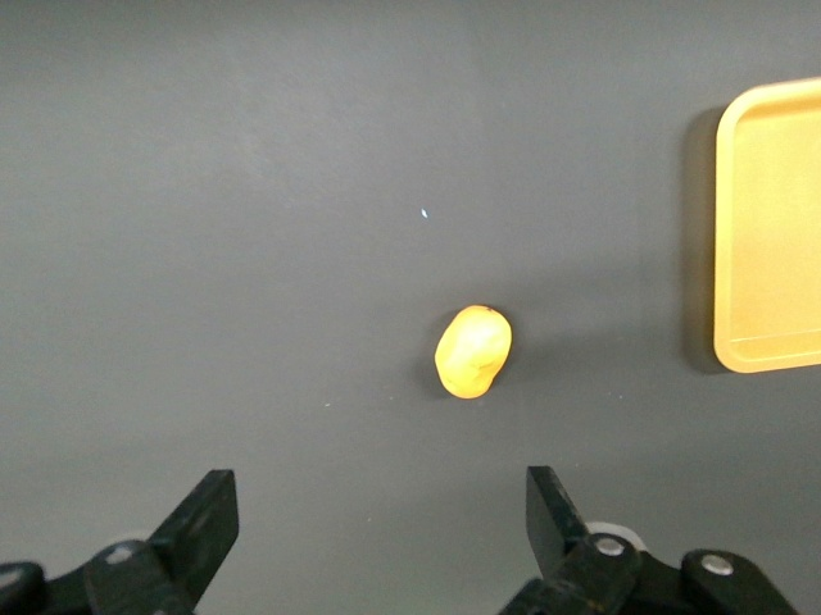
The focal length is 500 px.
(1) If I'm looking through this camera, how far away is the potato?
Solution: 44.3 centimetres
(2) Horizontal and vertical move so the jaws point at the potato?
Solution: Right by 6.4 centimetres / up by 0.9 centimetres
